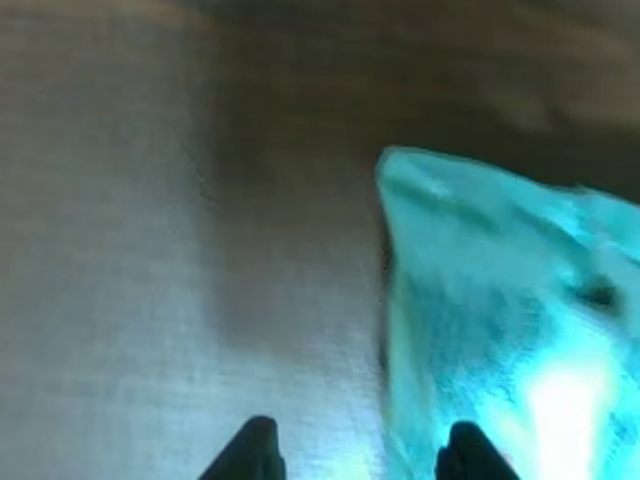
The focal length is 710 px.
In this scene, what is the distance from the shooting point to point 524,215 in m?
0.133

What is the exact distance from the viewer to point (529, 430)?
5.29 inches

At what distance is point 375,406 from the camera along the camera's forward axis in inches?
5.79

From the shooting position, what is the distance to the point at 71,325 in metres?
0.146

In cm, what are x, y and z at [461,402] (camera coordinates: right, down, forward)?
(2.7, 3.1, 13.6)

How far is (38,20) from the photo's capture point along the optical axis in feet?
0.446

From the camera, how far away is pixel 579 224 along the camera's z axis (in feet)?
0.433

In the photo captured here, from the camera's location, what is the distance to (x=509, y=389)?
0.438ft

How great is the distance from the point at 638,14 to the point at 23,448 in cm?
15.1

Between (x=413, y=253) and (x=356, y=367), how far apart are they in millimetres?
27

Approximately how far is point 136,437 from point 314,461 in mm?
37

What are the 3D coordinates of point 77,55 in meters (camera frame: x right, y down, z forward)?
(-0.046, -0.035, 0.137)

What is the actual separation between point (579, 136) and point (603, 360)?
0.043m

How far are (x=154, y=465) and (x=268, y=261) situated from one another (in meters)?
0.049

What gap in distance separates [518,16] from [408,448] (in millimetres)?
89

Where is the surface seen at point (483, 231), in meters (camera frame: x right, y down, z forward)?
(0.031, -0.002, 0.133)

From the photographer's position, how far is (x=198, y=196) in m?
0.141

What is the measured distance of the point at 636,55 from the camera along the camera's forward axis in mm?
134
